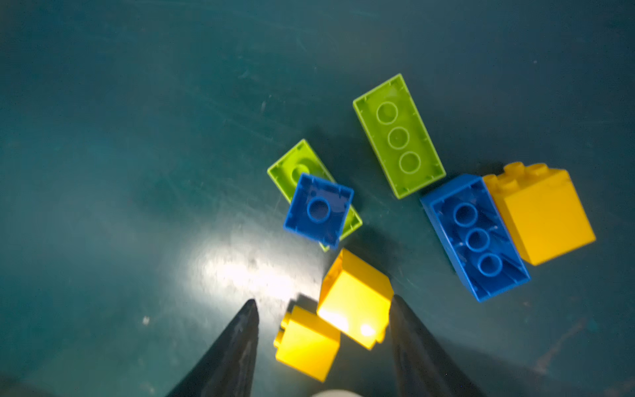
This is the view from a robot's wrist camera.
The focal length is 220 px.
Q: Which edge should a side-to-side scan start from, right or left, if the yellow lego at [534, 196] is meant to come after the lime-green lego at [387, 110]?
A: left
Q: If the blue brick at [320, 203] were packed so it is in the same image column as the yellow lego at [534, 196], would that mean pushing it left?
A: no
Q: If you scatter-plot the objects' pixel coordinates on matplotlib's default y-up axes without inverting them, which of the lime-green lego at [387, 110] or the yellow lego at [534, 196] is plotted lower?
A: the lime-green lego
